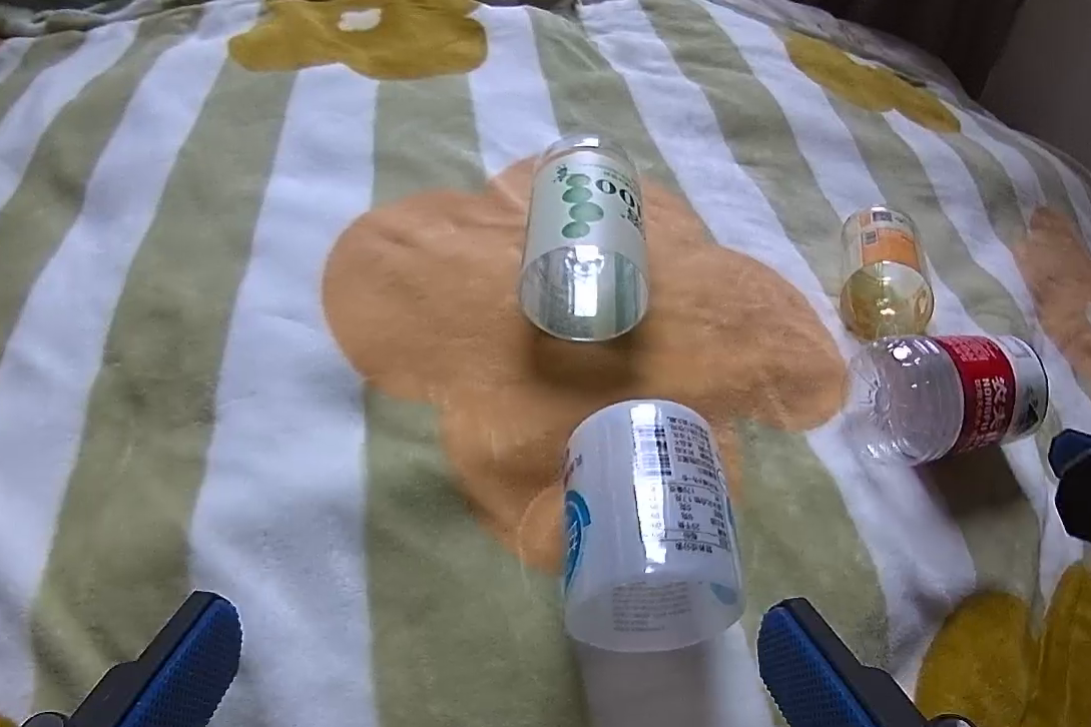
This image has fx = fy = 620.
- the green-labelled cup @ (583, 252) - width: 2 inches
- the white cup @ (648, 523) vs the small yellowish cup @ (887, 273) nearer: The white cup
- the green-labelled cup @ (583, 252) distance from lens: 10 inches
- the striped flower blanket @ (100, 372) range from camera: 10 inches
